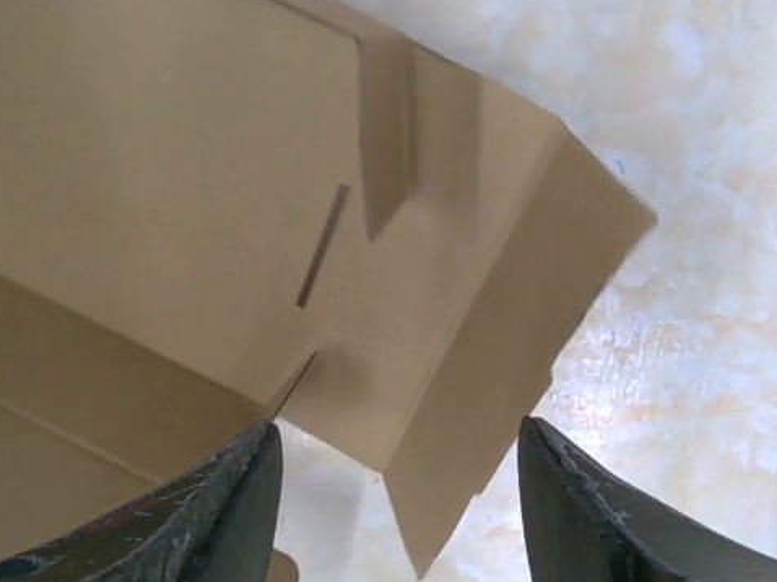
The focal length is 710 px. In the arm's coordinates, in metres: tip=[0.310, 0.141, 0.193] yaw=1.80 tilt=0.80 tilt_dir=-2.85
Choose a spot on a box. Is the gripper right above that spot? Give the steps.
Box: at (147, 135)
Spot straight below the gripper: (426, 353)
Gap right in the image ≈ -0.124 m
Gap up in the image ≈ 0.096 m
Image right, in the arm's axes = (cos(yaw), sin(yaw)) = (cos(1.80), sin(1.80)) = (-0.227, 0.974)
Image up, in the arm's axes = (-sin(yaw), cos(yaw)) = (-0.974, -0.227)
Move = gap right · image right + gap up · image up = -0.124 · (-0.227, 0.974) + 0.096 · (-0.974, -0.227) = (-0.065, -0.143) m
Target = tip + move = (0.310, 0.141) + (-0.065, -0.143) = (0.245, -0.002) m
Length of the move = √((-0.065)² + (-0.143)²) = 0.157 m
Lined up (within 0.02 m)? 0.157 ≥ 0.02, so no
